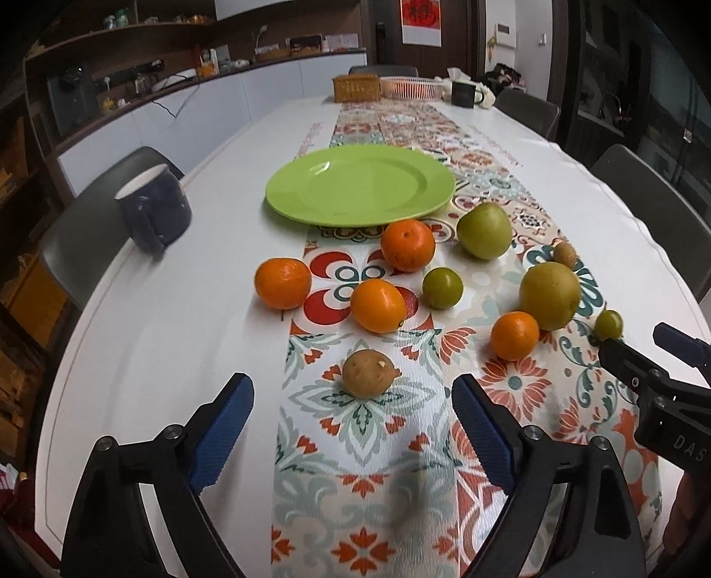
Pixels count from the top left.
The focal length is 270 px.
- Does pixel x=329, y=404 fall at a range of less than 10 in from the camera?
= yes
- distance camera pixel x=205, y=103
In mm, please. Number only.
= 1032
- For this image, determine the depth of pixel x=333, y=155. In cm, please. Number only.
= 35.0
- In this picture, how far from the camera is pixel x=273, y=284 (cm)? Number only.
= 17.4
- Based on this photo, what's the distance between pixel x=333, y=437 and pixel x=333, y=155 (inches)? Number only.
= 14.0
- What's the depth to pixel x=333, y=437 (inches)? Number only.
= 5.5
